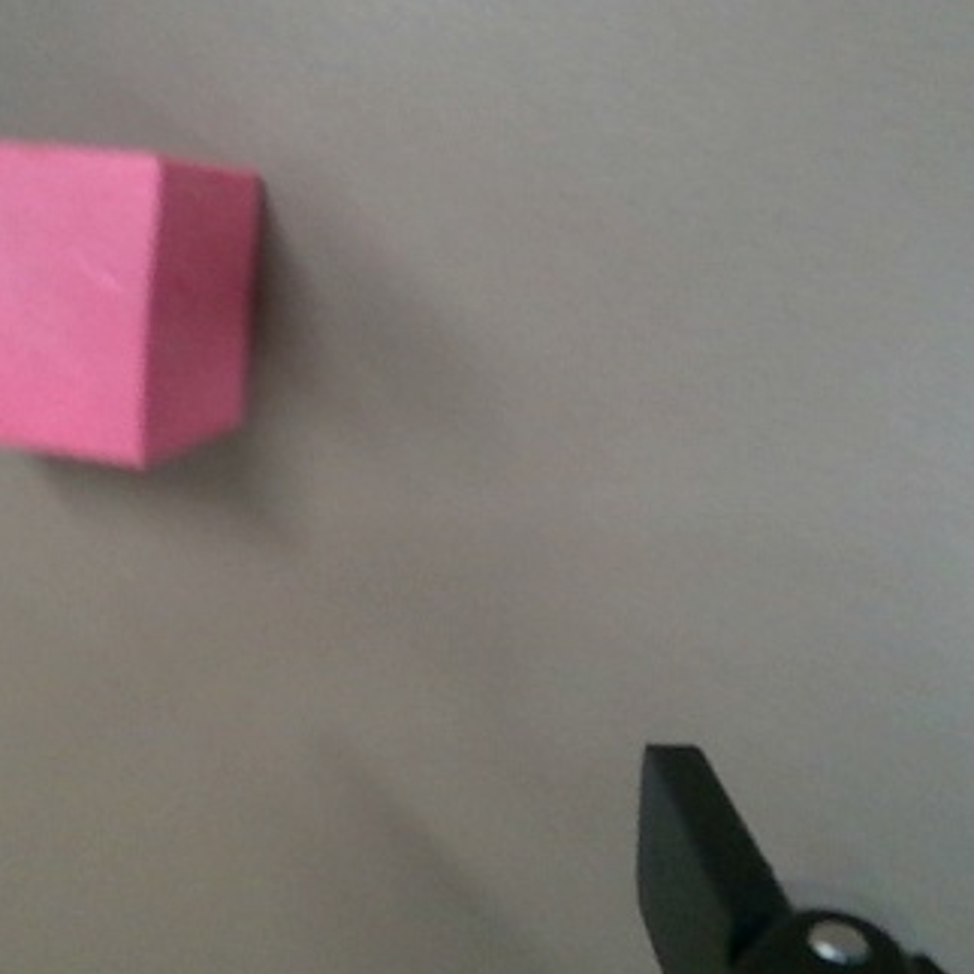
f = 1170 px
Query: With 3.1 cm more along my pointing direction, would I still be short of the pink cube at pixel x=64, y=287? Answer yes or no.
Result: Yes
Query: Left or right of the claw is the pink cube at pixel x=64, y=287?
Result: Left
